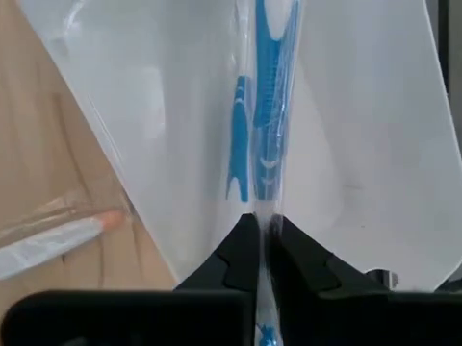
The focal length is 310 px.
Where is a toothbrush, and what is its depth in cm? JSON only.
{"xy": [23, 255], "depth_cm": 14.5}
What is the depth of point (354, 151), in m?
0.190
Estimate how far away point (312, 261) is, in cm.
7.1
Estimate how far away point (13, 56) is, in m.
0.142
